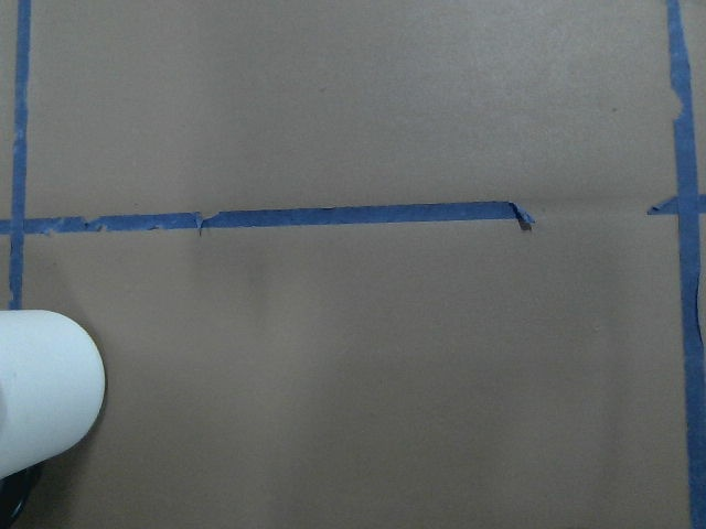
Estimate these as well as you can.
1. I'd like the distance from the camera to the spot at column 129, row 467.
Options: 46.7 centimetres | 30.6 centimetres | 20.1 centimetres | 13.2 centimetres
30.6 centimetres
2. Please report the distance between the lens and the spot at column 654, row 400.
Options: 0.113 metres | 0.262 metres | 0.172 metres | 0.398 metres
0.262 metres
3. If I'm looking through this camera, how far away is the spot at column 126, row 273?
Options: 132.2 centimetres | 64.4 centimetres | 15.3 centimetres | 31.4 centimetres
31.4 centimetres
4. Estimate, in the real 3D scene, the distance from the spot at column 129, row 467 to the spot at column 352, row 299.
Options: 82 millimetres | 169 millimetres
169 millimetres
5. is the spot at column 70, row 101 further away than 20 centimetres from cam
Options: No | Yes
Yes
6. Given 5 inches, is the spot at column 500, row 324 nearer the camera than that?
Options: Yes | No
No
